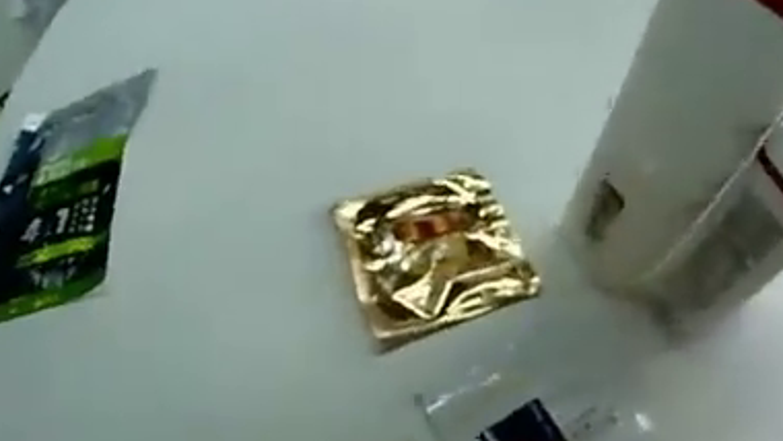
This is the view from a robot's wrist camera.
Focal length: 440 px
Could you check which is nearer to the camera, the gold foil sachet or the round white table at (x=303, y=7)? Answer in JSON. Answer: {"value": "gold foil sachet"}
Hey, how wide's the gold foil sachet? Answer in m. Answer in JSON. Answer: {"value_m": 0.064}
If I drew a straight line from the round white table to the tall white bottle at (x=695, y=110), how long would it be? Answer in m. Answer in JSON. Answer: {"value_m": 0.276}
